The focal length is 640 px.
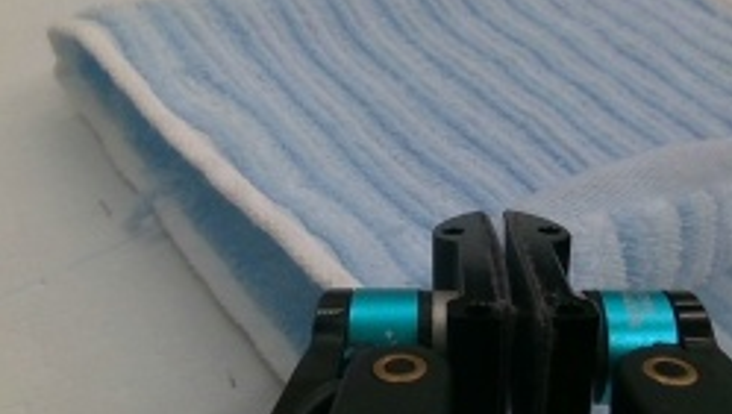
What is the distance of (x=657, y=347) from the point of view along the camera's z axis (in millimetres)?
72

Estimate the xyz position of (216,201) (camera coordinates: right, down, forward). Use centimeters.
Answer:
(-3.4, -0.1, 15.0)

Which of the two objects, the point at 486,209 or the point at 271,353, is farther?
the point at 486,209

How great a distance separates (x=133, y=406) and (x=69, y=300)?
30 millimetres

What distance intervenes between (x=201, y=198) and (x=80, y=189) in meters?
0.03

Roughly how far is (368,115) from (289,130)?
0.084 ft

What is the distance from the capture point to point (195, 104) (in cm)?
18.6

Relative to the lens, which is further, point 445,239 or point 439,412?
point 445,239

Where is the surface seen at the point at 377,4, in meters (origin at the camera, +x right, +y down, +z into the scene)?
(0.005, -0.073, 0.235)

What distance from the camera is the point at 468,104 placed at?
0.21 metres

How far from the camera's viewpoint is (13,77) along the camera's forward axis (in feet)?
0.62

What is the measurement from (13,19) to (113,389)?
134 millimetres

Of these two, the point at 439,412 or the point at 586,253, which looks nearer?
the point at 439,412

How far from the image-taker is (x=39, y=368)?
0.432 ft

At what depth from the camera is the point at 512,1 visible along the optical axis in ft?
0.86

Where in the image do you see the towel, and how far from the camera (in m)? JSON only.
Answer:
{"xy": [471, 77], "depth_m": 0.221}

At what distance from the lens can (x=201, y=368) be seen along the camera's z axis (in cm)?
13.6

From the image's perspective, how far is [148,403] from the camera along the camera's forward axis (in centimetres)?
12.9
